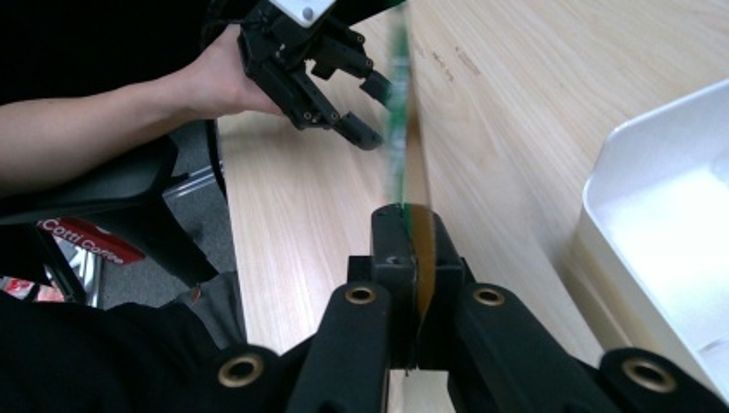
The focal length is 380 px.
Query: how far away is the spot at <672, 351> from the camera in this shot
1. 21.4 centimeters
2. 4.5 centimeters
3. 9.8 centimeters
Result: 1.
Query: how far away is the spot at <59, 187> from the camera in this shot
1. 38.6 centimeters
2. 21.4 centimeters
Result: 1.
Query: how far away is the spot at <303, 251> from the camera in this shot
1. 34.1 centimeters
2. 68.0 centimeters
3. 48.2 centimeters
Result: 1.
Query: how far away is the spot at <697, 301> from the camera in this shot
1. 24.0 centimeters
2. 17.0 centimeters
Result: 1.
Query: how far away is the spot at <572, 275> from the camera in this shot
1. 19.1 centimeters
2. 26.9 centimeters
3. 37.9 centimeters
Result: 2.
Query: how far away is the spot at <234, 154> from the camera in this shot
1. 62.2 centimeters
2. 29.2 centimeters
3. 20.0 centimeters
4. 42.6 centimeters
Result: 4.
